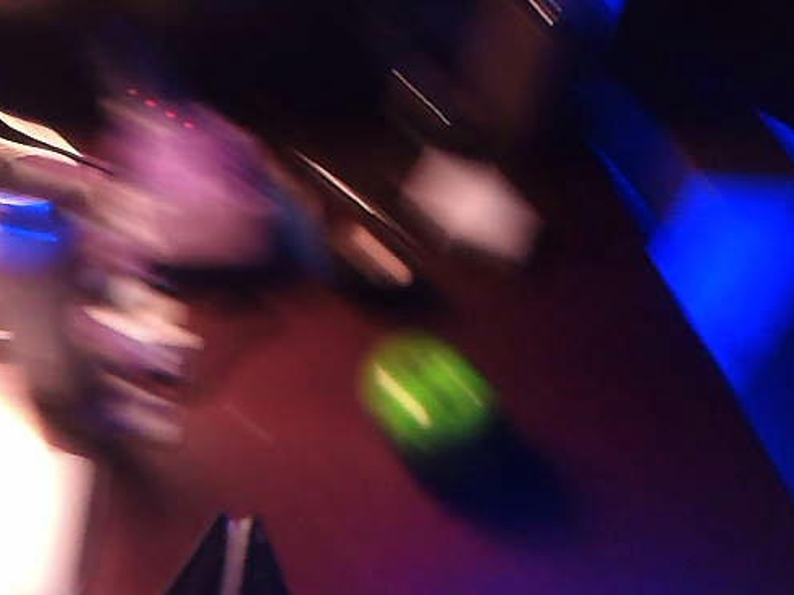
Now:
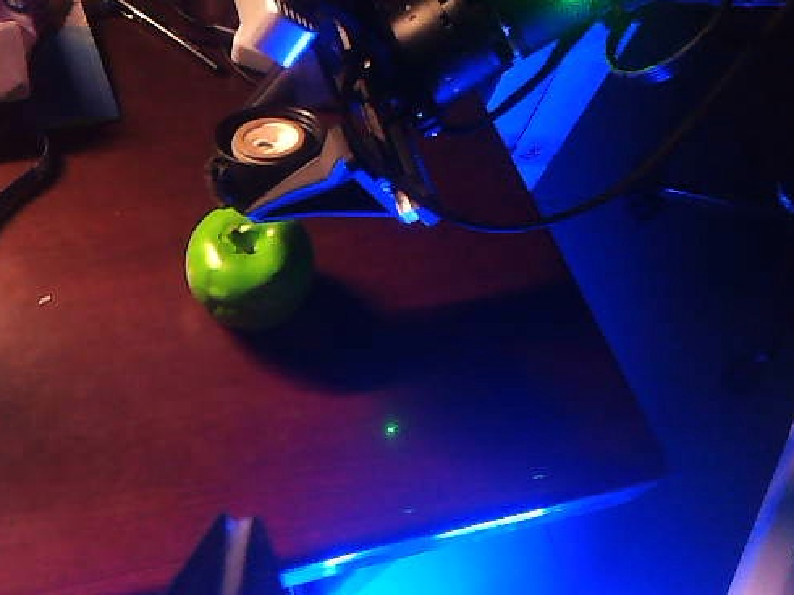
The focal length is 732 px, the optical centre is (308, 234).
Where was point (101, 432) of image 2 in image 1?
[312, 569]
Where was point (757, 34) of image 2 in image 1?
out of view
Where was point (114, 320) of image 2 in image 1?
[327, 465]
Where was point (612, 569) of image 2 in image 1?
out of view
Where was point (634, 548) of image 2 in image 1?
out of view
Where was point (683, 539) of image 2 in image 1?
out of view
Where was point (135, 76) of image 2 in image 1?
[353, 252]
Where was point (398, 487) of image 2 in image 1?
out of view
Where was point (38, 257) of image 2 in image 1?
[266, 401]
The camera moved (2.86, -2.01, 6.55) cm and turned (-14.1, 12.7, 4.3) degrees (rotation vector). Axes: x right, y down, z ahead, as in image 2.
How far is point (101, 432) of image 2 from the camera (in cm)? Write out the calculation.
In image 1: (312, 569)
Lens distortion: small
Corrected for the turn = (312, 569) rotated by (14.1, -12.7, -4.3) degrees = (170, 378)
Parallax in x = 170 - 101 = 69 px
Pixels from centre = 170 - 308 = -138 px
Depth = (focal length * move right - pixels from centre * move ahead) / parallax = (732 * 2.86 - (-138) * 6.55) / 69 = (2093.52 - (-903.9)) / 69 = 2997.42 / 69 = 43.4 cm
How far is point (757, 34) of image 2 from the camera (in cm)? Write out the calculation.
In image 1: out of view, so can't triangulate
Estimated depth: about 30.4 cm
